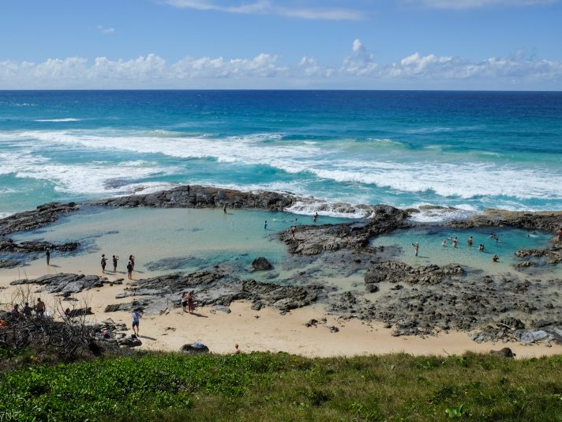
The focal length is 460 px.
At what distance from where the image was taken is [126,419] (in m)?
9.56

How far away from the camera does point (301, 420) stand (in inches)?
375

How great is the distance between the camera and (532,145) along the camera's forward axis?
184ft

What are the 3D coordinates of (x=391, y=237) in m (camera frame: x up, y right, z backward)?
(-1.68, 6.98, -28.98)

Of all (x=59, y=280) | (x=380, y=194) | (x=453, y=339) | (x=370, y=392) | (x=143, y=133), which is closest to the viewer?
(x=370, y=392)

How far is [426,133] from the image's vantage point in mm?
70520

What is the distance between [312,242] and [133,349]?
1439cm

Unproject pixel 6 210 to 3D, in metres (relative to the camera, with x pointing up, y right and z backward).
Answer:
(0.03, -21.38, -36.23)

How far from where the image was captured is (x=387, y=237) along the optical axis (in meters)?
29.0

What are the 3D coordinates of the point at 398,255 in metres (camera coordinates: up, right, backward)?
(-2.55, 6.72, -26.17)

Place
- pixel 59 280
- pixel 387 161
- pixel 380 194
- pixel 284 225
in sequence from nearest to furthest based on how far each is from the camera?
pixel 59 280 → pixel 284 225 → pixel 380 194 → pixel 387 161

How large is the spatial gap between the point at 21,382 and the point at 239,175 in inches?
1428

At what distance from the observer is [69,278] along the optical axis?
23774mm

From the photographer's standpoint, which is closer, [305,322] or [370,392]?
[370,392]

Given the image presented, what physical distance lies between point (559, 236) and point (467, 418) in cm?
2216

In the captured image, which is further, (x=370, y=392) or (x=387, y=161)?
(x=387, y=161)

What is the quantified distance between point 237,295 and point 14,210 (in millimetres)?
23936

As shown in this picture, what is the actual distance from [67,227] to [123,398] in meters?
24.2

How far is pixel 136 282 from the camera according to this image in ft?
77.2

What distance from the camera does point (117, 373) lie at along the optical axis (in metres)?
11.5

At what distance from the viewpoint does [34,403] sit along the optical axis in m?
9.41

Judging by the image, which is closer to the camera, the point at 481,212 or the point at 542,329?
the point at 542,329

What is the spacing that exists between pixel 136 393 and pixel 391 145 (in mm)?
53507
